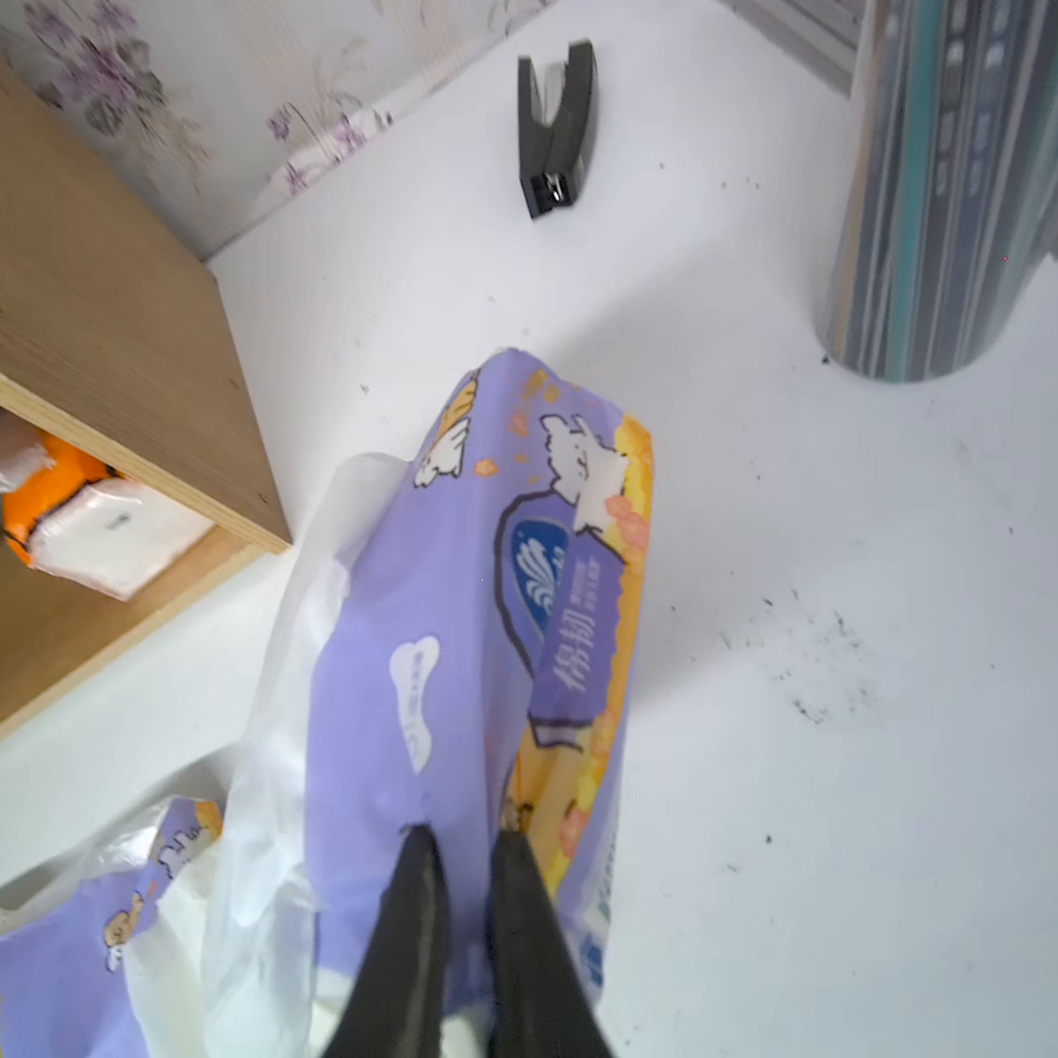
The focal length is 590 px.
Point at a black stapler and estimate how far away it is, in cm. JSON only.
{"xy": [556, 134], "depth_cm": 35.0}
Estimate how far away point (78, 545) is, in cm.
29.6
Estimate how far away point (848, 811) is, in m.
0.207
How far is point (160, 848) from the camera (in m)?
0.262
